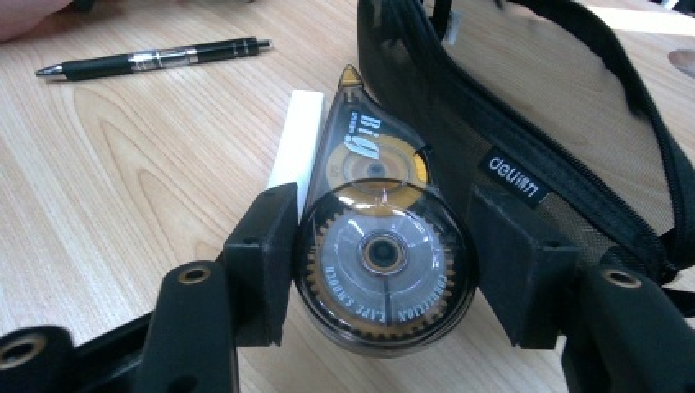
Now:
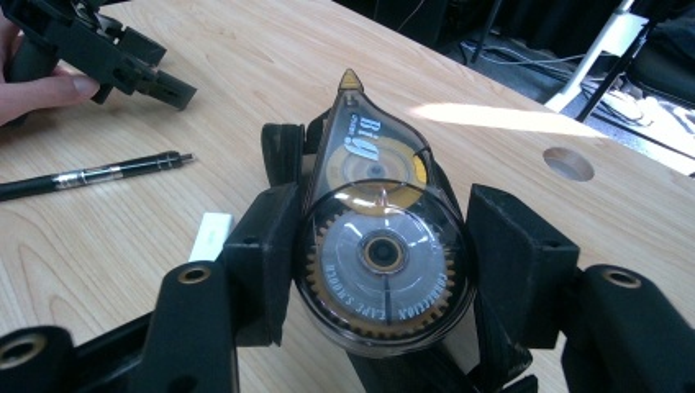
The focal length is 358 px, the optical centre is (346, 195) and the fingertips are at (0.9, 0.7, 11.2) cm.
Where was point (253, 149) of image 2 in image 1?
[332, 41]
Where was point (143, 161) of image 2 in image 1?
[218, 45]
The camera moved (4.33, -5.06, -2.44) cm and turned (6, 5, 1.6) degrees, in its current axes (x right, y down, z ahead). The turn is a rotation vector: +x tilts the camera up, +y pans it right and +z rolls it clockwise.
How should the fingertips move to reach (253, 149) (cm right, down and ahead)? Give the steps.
In image 1: (332, 41)
Lens distortion: small
Corrected for the turn = (332, 41) rotated by (-6, -5, -1.6) degrees = (298, 84)
Parallax in y = 84 − 149 = -65 px
Pixels from centre = 84 − 195 = -111 px
Depth = (focal length × move down − pixels from centre × move ahead) / parallax = (358 × (-5.06) − (-111) × (-2.44)) / (-65) = (-1811.48 − 270.84) / (-65) = -2082.32 / (-65) = 32.0 cm
Right of the camera = (x − centre x) × depth / focal length = (253 − 346) × 32.0 / 358 = -8.3 cm
Down from the camera = (y − centre y) × depth / focal length = (149 − 195) × 32.0 / 358 = -4.1 cm
Offset = (right, down, depth) − fingertips = (-8.3, -4.1, 32.0) − (0.9, 0.7, 11.2) = (-9.2, -4.8, 20.8) cm
Would the fingertips close on that exact spot? no
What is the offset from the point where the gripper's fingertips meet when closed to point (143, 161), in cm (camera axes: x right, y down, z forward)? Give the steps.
In image 1: (218, 45)
Lens distortion: small
Corrected for the turn = (218, 45) rotated by (-6, -5, -1.6) degrees = (183, 87)
Parallax in y = 87 − 161 = -74 px
Pixels from centre = 87 − 195 = -108 px
Depth = (focal length × move down − pixels from centre × move ahead) / parallax = (358 × (-5.06) − (-108) × (-2.44)) / (-74) = (-1811.48 − 263.52) / (-74) = -2075 / (-74) = 28.0 cm
Right of the camera ≈ -16.1 cm
Down from the camera ≈ -2.7 cm
Offset = (right, down, depth) − fingertips = (-16.1, -2.7, 28.0) − (0.9, 0.7, 11.2) = (-17.0, -3.4, 16.8) cm
Would the fingertips close on that exact spot? no
